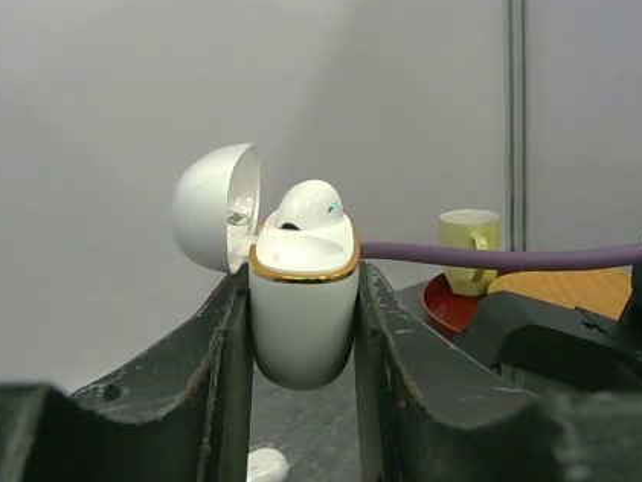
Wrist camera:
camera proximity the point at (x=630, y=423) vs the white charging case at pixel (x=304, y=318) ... point at (x=630, y=423)
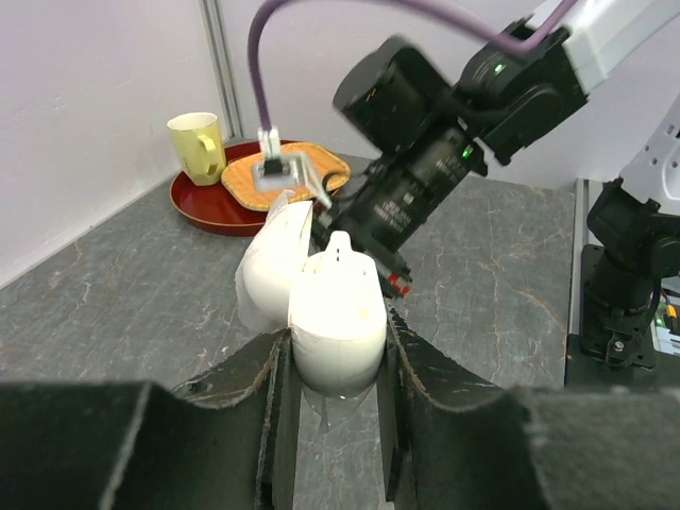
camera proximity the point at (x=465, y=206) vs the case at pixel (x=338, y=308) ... case at pixel (x=338, y=308)
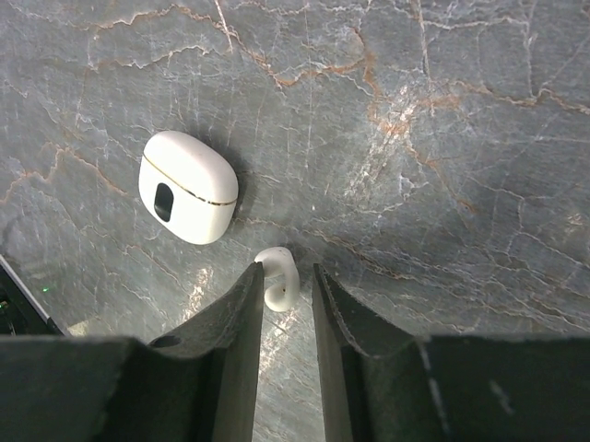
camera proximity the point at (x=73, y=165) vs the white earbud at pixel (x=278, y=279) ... white earbud at pixel (x=278, y=279)
